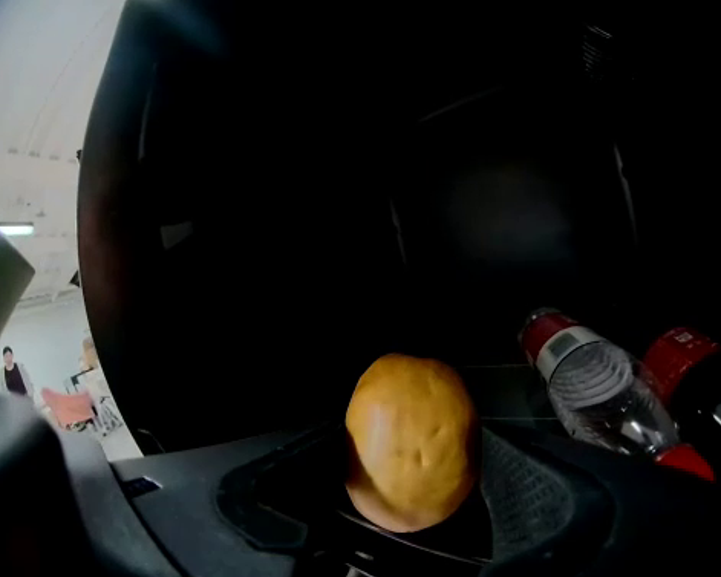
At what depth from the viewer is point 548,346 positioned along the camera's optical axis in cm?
13.9

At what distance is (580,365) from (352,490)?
159mm

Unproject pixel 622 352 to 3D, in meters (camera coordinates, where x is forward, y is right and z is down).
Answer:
(0.092, 0.175, 0.041)

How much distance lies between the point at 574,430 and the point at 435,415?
0.365 feet

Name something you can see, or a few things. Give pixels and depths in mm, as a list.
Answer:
- food (411, 435): 77 mm

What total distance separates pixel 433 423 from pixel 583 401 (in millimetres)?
113

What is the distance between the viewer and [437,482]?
0.226 feet

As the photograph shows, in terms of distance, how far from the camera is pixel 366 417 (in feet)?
0.287

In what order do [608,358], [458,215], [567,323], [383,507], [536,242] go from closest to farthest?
[383,507], [608,358], [567,323], [536,242], [458,215]

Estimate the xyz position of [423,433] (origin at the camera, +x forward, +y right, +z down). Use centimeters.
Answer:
(7.7, 2.2, 5.6)

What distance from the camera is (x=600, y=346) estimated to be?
0.103m

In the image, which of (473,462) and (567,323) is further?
(567,323)

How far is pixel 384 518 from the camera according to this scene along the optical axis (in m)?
0.071

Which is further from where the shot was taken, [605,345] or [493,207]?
[493,207]

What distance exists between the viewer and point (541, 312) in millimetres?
194

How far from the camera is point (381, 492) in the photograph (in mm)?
74

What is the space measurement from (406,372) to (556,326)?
0.511 ft

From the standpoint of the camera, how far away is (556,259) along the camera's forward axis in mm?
196
